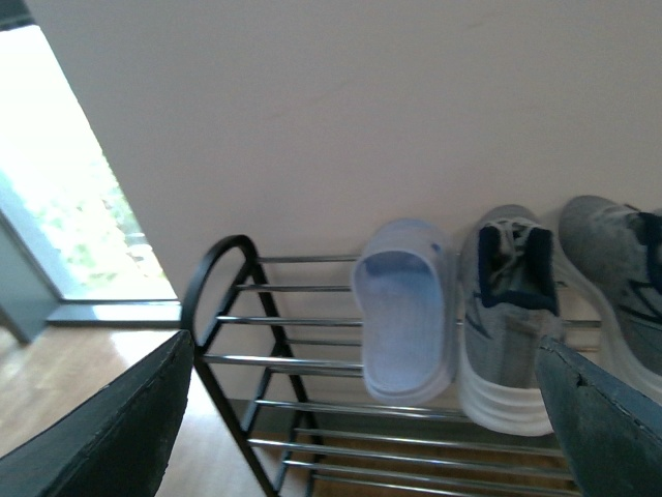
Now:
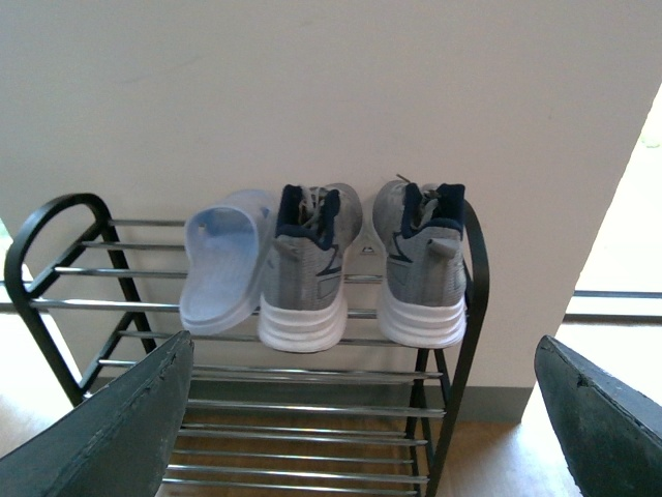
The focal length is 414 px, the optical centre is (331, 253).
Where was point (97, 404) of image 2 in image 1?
on the gripper
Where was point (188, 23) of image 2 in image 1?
[219, 73]
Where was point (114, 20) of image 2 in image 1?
[148, 81]
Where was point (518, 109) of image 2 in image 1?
[627, 118]
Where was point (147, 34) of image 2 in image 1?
[180, 91]
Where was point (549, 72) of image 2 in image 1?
out of view
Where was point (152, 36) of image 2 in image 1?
[185, 92]
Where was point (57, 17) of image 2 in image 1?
[98, 87]
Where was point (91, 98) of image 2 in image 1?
[138, 161]
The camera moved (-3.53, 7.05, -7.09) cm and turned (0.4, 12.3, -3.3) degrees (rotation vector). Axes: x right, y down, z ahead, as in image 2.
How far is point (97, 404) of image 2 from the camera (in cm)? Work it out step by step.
In image 1: it moves with the camera, so can't triangulate
Depth by eye ≈ 7.4 cm
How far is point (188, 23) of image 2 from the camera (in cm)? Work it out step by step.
In image 1: (219, 73)
Lens distortion: small
Corrected for the turn = (219, 73) rotated by (-0.4, -12.3, 3.3) degrees = (129, 52)
Parallax in x = 129 - 188 = -59 px
Pixels from centre = 129 - 331 = -202 px
Depth = (focal length · move right - pixels from centre · move ahead) / parallax = (414 · (-3.53) - (-202) · (-7.09)) / (-59) = (-1461.42 - 1432.18) / (-59) = -2893.6 / (-59) = 49.0 cm
